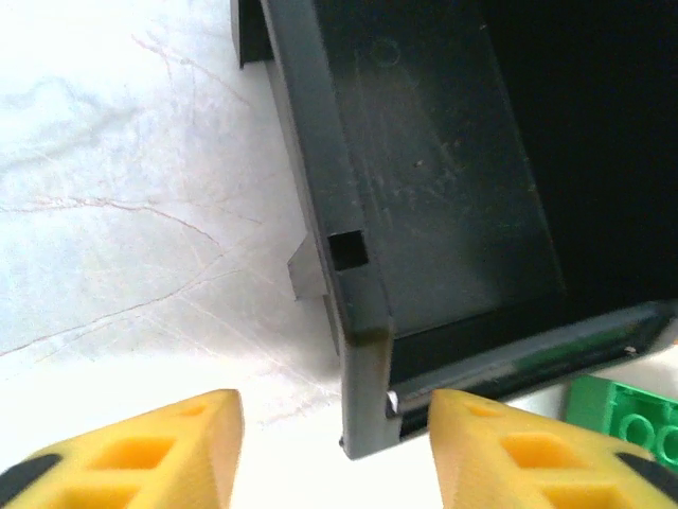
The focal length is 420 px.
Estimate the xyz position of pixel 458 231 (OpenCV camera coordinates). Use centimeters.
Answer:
(5.1, -1.0, 16.8)

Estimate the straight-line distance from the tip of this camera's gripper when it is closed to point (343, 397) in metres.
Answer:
0.005

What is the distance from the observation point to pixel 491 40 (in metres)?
0.180

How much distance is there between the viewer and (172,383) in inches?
5.61

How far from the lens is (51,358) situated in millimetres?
136

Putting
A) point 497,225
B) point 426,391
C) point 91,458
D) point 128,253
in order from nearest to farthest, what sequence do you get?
point 91,458
point 426,391
point 128,253
point 497,225

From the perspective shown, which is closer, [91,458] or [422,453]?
[91,458]

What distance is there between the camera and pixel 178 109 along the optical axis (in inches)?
6.11

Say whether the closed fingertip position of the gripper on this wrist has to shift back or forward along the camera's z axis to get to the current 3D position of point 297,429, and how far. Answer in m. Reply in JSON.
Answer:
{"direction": "forward", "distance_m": 0.055}

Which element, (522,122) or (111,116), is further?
(522,122)

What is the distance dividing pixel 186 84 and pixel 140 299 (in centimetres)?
8.2

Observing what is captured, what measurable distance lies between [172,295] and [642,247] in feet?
0.524

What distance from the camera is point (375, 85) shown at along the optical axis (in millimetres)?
170

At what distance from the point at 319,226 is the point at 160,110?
0.356 feet

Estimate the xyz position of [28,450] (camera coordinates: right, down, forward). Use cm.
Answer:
(-9.8, 6.2, 13.2)

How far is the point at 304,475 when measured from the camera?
0.481ft

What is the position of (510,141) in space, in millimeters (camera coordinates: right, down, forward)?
(76, -49, 177)

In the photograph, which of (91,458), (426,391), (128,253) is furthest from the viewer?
(128,253)

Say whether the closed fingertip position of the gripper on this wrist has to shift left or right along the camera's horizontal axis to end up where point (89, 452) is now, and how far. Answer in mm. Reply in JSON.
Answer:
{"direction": "left", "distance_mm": 39}

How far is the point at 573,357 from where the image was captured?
134mm

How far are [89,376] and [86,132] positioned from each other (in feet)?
0.281

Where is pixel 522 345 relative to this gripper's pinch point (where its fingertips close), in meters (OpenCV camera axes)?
(0.055, -0.009, 0.028)

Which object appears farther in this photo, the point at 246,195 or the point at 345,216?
the point at 246,195

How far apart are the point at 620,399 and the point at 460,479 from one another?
117mm

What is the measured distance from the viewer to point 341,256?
0.258 ft

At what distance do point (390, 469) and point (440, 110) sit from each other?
14.3cm

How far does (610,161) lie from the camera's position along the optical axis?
0.457ft
